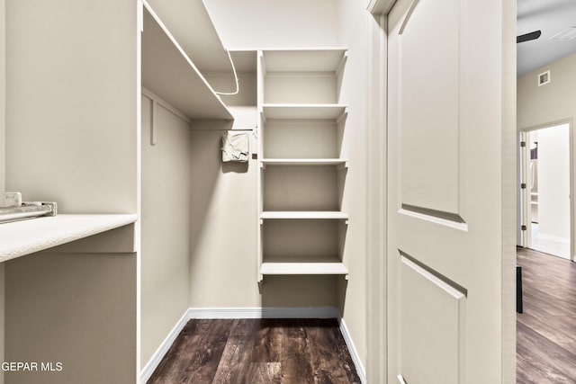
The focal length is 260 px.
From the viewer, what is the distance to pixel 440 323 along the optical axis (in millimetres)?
842

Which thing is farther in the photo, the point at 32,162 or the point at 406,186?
the point at 406,186

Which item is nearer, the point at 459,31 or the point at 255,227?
the point at 459,31

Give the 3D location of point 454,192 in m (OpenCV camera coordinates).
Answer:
(0.49, 0.00, 0.76)

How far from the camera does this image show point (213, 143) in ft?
7.26

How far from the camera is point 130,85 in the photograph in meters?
0.72

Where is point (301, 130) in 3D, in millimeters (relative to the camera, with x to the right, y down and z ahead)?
(114, -536, 2252)

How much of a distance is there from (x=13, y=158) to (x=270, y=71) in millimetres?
1897

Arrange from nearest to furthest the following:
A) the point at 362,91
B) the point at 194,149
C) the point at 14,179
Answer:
the point at 14,179, the point at 362,91, the point at 194,149

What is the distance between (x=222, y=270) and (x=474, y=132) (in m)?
2.05

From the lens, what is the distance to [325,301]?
88.2 inches

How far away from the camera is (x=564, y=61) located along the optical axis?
373cm

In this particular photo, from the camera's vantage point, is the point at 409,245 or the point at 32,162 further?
the point at 409,245

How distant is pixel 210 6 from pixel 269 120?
112 centimetres

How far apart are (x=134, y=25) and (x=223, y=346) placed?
1.93 meters

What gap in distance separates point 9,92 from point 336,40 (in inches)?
86.4

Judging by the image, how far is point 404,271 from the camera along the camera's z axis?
1.10 m

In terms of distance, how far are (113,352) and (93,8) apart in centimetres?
97

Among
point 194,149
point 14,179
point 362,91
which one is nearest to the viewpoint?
point 14,179

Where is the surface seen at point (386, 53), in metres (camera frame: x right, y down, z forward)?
(0.48, -0.67, 1.25)

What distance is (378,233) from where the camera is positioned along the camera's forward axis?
4.17ft

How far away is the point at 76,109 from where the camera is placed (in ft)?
2.39

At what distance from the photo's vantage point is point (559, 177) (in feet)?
15.7
